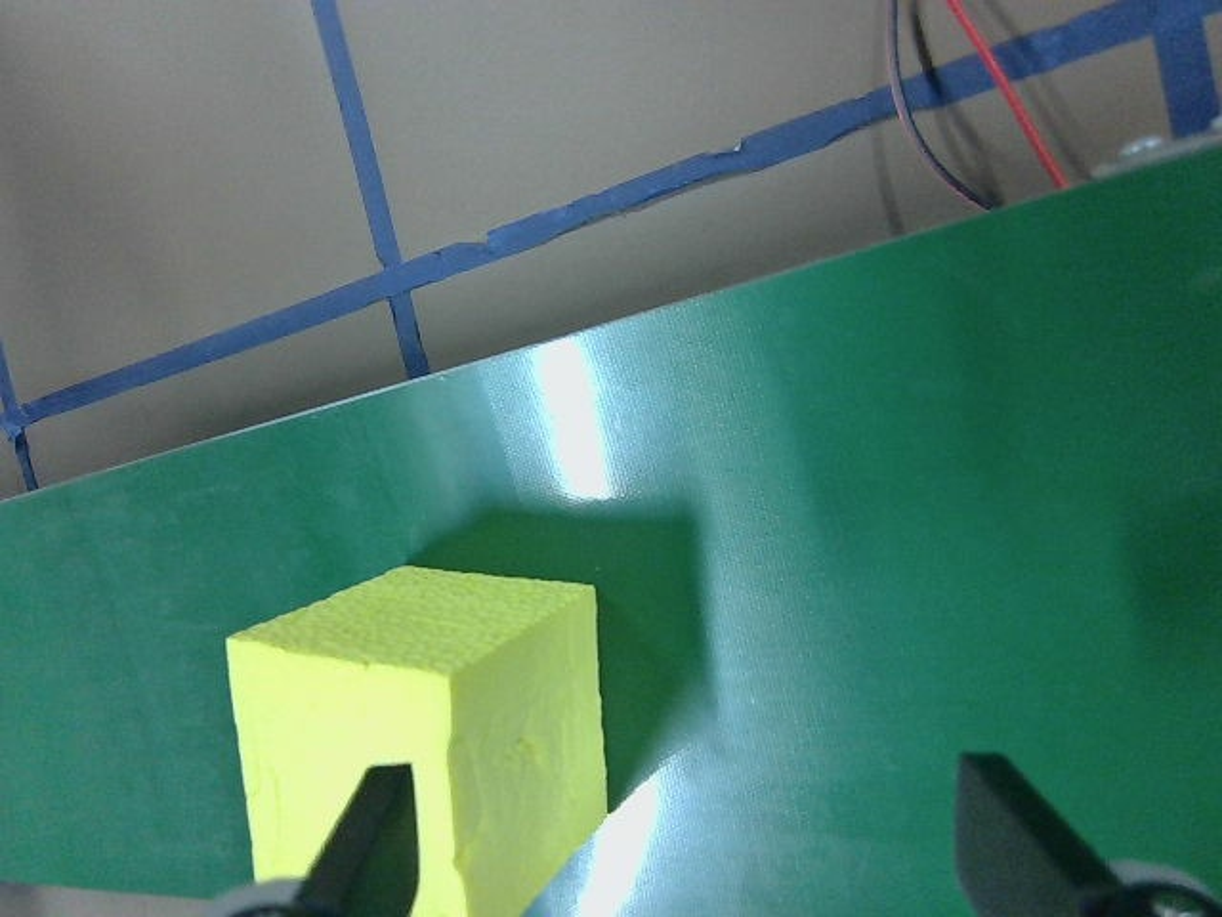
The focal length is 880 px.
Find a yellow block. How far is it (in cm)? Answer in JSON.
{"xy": [422, 734], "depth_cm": 18.0}
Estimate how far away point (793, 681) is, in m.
0.201
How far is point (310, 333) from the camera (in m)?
0.342
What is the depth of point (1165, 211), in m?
0.157
